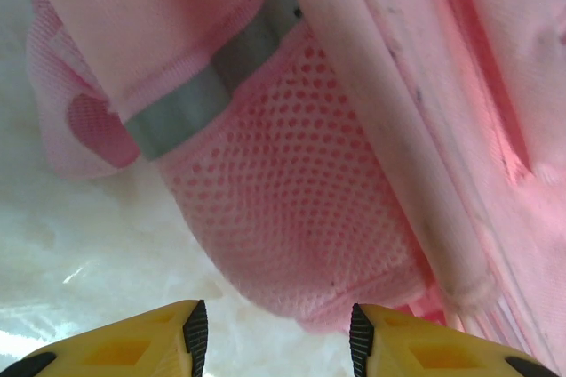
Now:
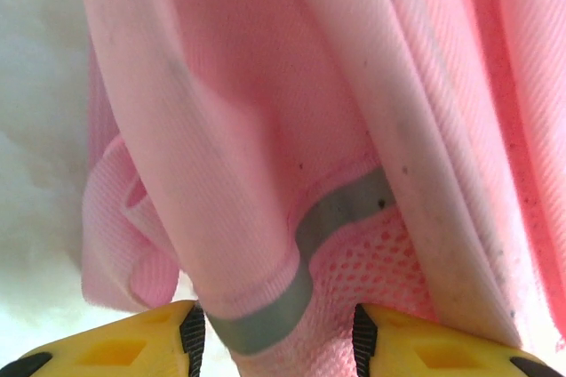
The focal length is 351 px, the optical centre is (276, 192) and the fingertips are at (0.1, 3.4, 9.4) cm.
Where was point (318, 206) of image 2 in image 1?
[244, 34]
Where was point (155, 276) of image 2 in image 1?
[103, 125]
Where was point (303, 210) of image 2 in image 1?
[225, 37]
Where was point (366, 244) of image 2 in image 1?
[294, 68]
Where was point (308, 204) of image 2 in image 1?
[232, 32]
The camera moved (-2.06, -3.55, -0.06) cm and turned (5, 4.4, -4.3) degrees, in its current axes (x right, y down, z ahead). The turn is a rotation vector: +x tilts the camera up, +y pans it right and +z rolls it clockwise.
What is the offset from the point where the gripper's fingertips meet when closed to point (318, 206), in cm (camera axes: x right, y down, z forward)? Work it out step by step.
In image 1: (244, 34)
Lens distortion: small
Corrected for the turn = (244, 34) rotated by (-5, -4.4, 4.3) degrees = (229, 65)
Shift in y = 65 − 206 = -141 px
Pixels from centre = 65 − 192 = -127 px
Depth = (focal length × move down − pixels from centre × move ahead) ÷ shift = (351 × (-3.55) − (-127) × (-0.06)) ÷ (-141) = (-1246.05 − 7.62) ÷ (-141) = -1253.67 ÷ (-141) = 8.9 cm
Right of the camera = (x − centre x) × depth ÷ focal length = (318 − 276) × 8.9 ÷ 351 = 1.1 cm
Down from the camera = (y − centre y) × depth ÷ focal length = (206 − 192) × 8.9 ÷ 351 = 0.4 cm
From the fingertips = (right, down, depth) − fingertips = (1.1, 0.4, 8.9) − (0.1, 3.4, 9.4) = (1.0, -3.0, -0.5) cm
Would the fingertips close on that exact spot? no
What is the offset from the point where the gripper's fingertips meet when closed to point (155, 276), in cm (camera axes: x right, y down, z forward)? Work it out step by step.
In image 1: (103, 125)
Lens distortion: small
Corrected for the turn = (103, 125) rotated by (-5, -4.4, 4.3) degrees = (76, 140)
Shift in y = 140 − 276 = -136 px
Pixels from centre = 140 − 192 = -52 px
Depth = (focal length × move down − pixels from centre × move ahead) ÷ shift = (351 × (-3.55) − (-52) × (-0.06)) ÷ (-136) = (-1246.05 − 3.12) ÷ (-136) = -1249.17 ÷ (-136) = 9.2 cm
Right of the camera = (x − centre x) × depth ÷ focal length = (155 − 276) × 9.2 ÷ 351 = -3.2 cm
Down from the camera = (y − centre y) × depth ÷ focal length = (276 − 192) × 9.2 ÷ 351 = 2.2 cm
From the fingertips = (right, down, depth) − fingertips = (-3.2, 2.2, 9.2) − (0.1, 3.4, 9.4) = (-3.3, -1.2, -0.2) cm
Would the fingertips close on that exact spot? maybe
